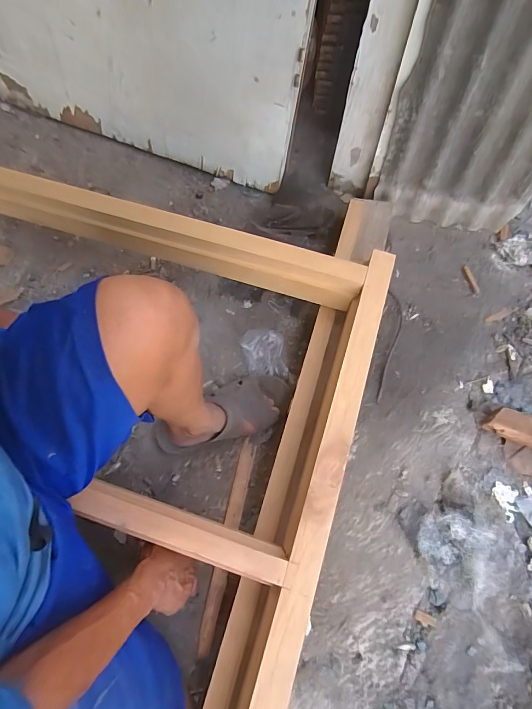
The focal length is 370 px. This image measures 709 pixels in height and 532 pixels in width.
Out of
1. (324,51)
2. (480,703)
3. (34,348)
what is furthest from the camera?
(324,51)

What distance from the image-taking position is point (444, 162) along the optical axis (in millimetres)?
852

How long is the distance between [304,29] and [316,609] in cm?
108.3

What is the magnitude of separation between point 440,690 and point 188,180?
1.230m

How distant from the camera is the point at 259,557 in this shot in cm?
52.0

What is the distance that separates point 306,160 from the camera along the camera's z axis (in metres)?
1.052

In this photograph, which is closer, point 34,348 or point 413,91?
point 34,348

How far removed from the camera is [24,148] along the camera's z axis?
3.242ft

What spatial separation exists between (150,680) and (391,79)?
3.834 feet

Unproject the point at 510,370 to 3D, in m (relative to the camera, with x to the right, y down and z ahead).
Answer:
(0.551, 0.036, 0.829)

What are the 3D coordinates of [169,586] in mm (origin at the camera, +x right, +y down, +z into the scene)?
(-142, 341, 542)

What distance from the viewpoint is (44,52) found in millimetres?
878

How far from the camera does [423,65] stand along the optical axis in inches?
29.33

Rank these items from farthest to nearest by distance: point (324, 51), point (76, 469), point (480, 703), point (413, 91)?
point (324, 51)
point (413, 91)
point (480, 703)
point (76, 469)

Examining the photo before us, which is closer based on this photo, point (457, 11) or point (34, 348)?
point (34, 348)

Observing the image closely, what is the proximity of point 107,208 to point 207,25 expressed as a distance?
0.419 metres

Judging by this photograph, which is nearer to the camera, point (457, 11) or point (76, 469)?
point (76, 469)

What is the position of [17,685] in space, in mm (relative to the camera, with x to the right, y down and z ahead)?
(-222, 296, 329)

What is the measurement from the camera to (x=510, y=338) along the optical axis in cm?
85.6

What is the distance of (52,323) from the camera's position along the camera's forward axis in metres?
0.337

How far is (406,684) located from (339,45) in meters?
1.353

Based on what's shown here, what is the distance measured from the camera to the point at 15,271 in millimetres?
869

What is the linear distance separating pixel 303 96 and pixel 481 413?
3.229 ft
